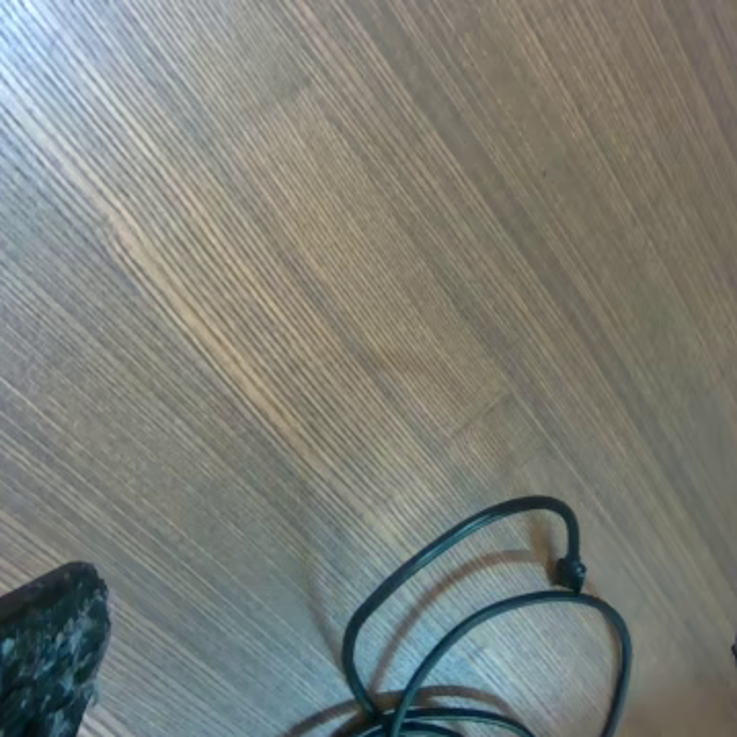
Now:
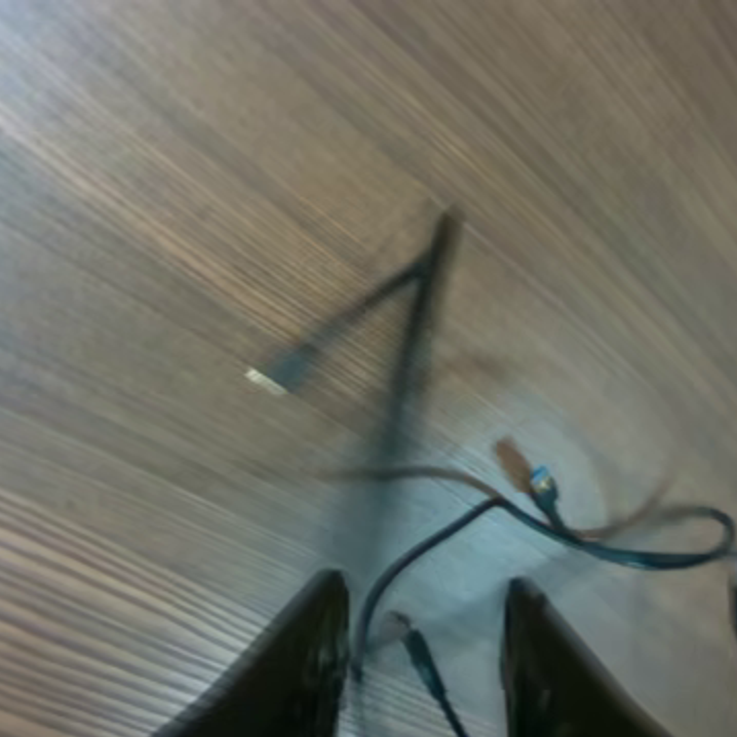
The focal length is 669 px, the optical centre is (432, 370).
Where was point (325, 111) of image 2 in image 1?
[437, 293]
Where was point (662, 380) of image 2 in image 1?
[687, 611]
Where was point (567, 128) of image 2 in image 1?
[648, 351]
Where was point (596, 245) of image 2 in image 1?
[652, 465]
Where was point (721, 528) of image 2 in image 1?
out of view
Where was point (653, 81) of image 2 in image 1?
[730, 322]
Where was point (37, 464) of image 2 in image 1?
hidden
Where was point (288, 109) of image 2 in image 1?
[404, 285]
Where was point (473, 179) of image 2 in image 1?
[555, 382]
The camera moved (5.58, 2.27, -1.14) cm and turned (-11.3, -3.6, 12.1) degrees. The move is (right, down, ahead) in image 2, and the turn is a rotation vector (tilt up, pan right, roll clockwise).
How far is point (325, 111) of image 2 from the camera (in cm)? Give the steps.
Match in image 1: (437, 293)
Lens distortion: small
Corrected for the turn = (437, 293) rotated by (11.3, 3.6, -12.1) degrees = (449, 151)
Shift in x = 449 - 325 = 124 px
Pixels from centre = 449 - 432 = 17 px
Depth = (focal length · move right - pixels from centre · move ahead) / shift = (669 · 5.58 - 17 · (-1.14)) / 124 = (3733.02 - (-19.38)) / 124 = 3752.4 / 124 = 30.3 cm
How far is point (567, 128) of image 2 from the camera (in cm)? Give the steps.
Match in image 1: (648, 351)
Lens distortion: small
Corrected for the turn = (648, 351) rotated by (11.3, 3.6, -12.1) degrees = (680, 163)
Shift in x = 680 - 567 = 113 px
Pixels from centre = 680 - 432 = 248 px
Depth = (focal length · move right - pixels from centre · move ahead) / shift = (669 · 5.58 - 248 · (-1.14)) / 113 = (3733.02 - (-282.72)) / 113 = 4015.74 / 113 = 35.5 cm
